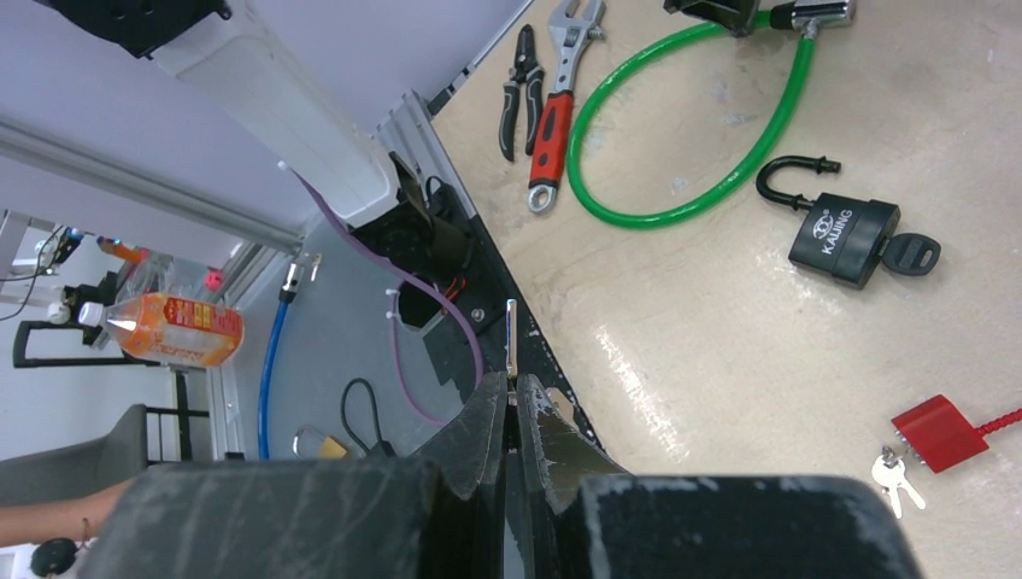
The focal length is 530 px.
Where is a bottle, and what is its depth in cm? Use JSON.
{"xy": [163, 328], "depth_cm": 74.0}
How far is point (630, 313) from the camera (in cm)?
44.9
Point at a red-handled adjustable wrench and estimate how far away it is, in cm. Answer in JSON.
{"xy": [554, 115], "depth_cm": 54.0}
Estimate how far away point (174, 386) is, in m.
2.74
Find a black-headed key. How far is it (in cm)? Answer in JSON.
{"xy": [912, 253], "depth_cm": 32.0}
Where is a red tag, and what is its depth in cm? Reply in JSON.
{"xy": [938, 432], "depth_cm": 28.8}
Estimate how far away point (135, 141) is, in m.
0.62
